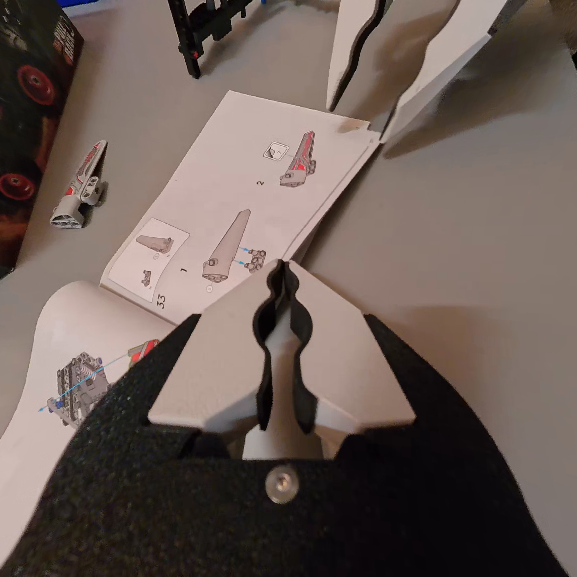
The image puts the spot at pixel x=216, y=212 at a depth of 20.4 cm.
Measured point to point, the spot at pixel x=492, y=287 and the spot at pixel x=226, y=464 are 17.6 cm apart.
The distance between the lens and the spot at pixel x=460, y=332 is 16.0 cm.
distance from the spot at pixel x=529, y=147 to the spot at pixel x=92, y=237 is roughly 31.8 cm
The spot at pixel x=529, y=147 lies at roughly 18.9 cm from the camera.
